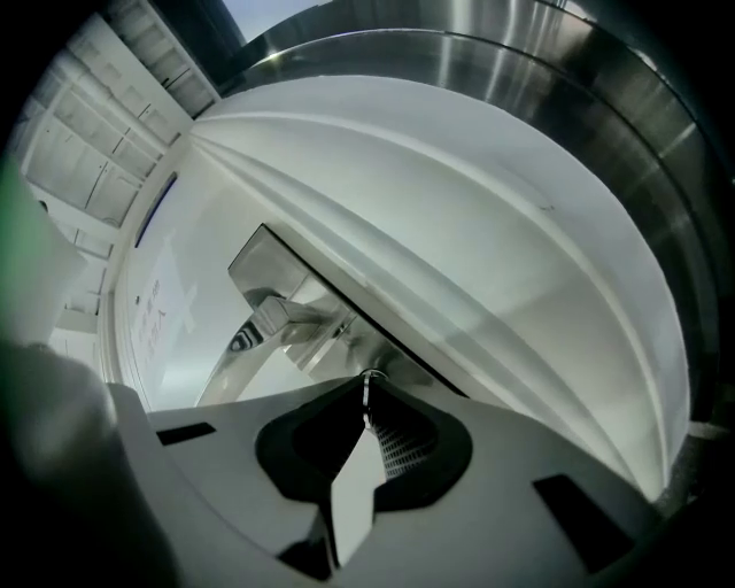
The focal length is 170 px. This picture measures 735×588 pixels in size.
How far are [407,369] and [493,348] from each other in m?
0.059

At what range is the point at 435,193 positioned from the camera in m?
0.098

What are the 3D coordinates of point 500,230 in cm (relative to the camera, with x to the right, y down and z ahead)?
(7.9, -3.8, 8.7)

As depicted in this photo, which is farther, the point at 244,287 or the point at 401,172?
the point at 244,287

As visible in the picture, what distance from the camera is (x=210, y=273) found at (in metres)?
0.179

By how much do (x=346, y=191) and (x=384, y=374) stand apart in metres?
0.138

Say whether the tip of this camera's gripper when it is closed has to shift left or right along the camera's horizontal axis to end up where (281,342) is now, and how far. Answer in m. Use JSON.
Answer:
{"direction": "left", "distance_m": 0.045}

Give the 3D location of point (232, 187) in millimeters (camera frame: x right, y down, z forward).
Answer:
(-213, -165, 202)

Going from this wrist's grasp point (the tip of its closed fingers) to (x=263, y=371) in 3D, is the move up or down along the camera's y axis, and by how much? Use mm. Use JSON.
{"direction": "down", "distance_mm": 23}

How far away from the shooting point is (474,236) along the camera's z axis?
3.63 inches

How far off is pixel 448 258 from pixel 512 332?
60 millimetres

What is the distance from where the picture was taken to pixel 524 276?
83mm

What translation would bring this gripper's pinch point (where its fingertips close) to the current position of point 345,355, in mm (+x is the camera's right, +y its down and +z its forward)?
(-11, -7, 18)

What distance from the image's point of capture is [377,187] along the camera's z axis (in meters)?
0.111

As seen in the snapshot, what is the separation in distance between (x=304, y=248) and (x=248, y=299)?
79mm

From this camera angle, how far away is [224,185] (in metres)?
0.210

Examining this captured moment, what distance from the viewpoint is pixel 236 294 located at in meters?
0.164

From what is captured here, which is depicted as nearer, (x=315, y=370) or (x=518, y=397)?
(x=518, y=397)

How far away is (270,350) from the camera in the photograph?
0.087m

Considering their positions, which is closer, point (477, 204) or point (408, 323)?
point (477, 204)

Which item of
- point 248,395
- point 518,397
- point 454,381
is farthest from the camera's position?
point 248,395

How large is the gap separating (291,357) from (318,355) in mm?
23

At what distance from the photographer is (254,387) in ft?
0.468

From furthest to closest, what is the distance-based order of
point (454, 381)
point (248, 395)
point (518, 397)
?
1. point (248, 395)
2. point (454, 381)
3. point (518, 397)

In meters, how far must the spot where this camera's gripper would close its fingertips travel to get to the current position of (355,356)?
0.018

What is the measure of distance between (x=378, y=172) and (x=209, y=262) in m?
0.239

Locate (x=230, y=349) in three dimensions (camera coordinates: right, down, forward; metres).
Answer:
(-0.076, 0.031, 0.077)
